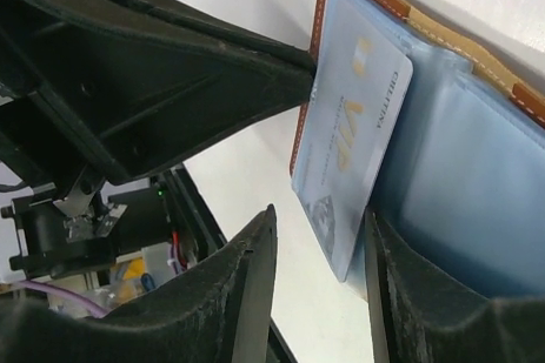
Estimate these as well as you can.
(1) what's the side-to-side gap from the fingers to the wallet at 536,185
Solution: Should be 0.05m right.
